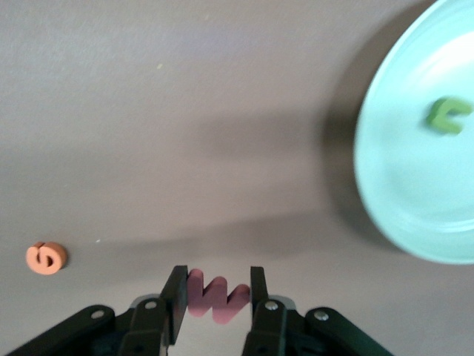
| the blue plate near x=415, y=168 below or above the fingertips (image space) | Above. |
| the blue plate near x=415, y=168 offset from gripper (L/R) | Right 14.6 centimeters. |
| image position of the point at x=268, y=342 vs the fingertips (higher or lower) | Lower. |
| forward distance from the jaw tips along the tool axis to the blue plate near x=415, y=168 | 5.9 centimeters. |
